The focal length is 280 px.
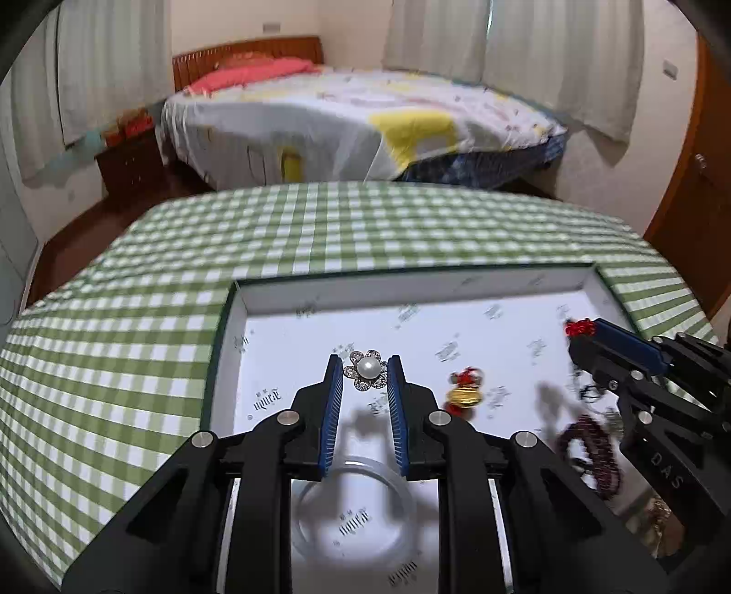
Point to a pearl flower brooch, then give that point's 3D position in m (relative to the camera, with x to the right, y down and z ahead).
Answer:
[367, 370], at (0.001, 0.032, 0.122)

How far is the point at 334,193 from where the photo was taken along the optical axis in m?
0.38

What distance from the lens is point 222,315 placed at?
0.17 m

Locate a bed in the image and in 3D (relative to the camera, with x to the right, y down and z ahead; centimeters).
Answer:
[356,123], at (-1.4, -27.1, 38.2)

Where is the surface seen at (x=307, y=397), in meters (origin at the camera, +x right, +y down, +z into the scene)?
(-0.019, 0.034, 0.089)

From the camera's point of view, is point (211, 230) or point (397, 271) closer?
point (397, 271)

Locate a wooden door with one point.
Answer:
[690,182]

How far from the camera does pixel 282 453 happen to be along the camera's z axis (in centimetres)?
6.4

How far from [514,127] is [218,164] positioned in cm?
108.4

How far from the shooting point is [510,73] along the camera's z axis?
1048 millimetres

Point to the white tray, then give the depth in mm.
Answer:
(273, 299), 198 mm

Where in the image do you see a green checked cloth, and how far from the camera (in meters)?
(136, 320), 0.196 meters

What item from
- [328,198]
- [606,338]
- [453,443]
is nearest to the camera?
[453,443]

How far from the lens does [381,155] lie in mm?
382

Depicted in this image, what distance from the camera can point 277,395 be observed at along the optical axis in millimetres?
164

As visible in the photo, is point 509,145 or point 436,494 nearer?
point 436,494

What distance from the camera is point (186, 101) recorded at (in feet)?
3.45

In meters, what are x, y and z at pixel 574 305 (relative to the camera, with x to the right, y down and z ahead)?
(0.204, 0.008, 0.221)

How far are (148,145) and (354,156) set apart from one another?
1757 millimetres

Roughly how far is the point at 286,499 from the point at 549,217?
1.567 feet

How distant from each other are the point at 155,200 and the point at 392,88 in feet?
5.15

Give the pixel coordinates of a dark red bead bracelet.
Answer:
(590,450)

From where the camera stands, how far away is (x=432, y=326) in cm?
20.4
